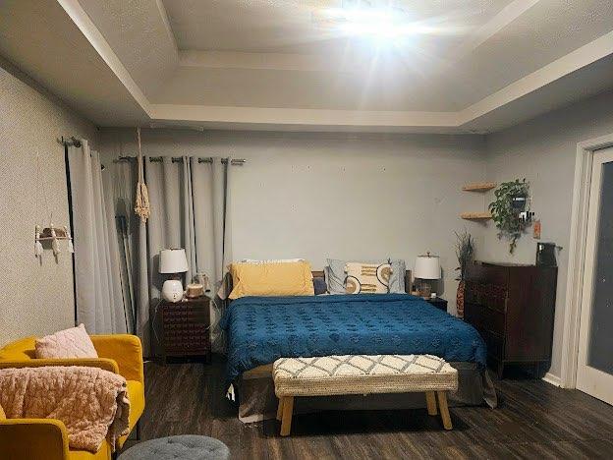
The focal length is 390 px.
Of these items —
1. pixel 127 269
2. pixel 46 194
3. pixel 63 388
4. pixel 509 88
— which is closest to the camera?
pixel 63 388

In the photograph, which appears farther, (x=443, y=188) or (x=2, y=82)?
(x=443, y=188)

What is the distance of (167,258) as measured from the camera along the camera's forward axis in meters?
3.78

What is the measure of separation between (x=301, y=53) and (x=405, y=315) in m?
2.36

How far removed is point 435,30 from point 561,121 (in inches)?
59.8

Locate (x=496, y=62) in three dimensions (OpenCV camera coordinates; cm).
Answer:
(144, -127, 297)

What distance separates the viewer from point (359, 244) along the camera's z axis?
175 inches

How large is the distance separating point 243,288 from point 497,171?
9.95 feet

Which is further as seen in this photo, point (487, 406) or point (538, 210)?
point (538, 210)

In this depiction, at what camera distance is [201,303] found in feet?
12.3

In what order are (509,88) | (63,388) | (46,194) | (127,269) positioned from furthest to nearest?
(127,269) → (509,88) → (46,194) → (63,388)

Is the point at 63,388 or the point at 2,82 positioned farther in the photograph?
the point at 2,82

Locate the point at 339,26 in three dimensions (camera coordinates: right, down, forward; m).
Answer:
(0.23, -1.39, 2.68)

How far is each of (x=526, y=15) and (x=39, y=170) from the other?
3.24 m

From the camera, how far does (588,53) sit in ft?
7.93

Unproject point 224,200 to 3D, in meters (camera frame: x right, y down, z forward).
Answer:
(-0.86, -0.32, 4.12)

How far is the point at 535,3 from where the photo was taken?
2260mm

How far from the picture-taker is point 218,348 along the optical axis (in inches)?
161

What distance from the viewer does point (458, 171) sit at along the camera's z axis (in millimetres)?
4535

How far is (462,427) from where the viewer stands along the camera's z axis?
2635 mm

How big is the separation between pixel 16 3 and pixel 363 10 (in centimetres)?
177

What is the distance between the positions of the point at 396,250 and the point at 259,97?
87.9 inches

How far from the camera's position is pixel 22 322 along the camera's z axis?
2.29 metres
